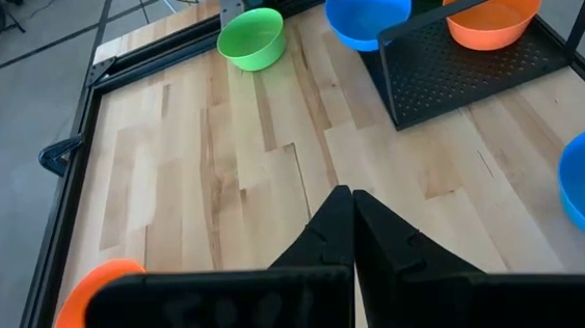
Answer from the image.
the far-corner green bowl at [251, 38] width, estimated (mm):
114
dist the orange bowl at [482, 22] to the far-corner green bowl at [251, 38] (mm):
384
less depth (the orange bowl at [482, 22] vs the far-corner green bowl at [251, 38]):
orange bowl
